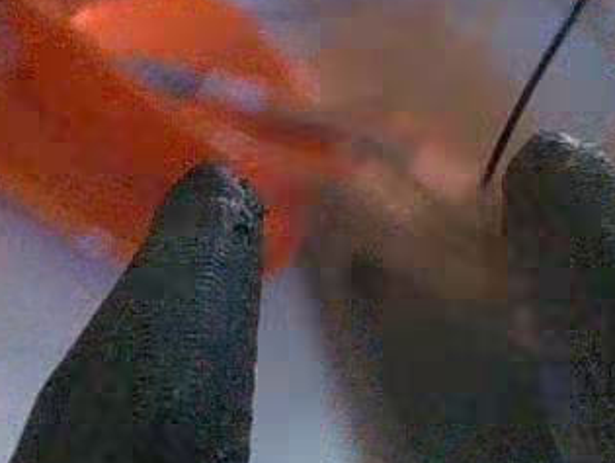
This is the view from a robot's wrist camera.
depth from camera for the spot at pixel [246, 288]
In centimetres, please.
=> 8.5
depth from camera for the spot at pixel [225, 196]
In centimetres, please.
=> 9.1
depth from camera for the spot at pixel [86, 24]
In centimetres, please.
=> 36.8
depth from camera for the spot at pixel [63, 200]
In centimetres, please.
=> 27.2
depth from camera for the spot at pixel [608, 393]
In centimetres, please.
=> 7.2
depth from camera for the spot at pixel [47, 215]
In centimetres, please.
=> 26.4
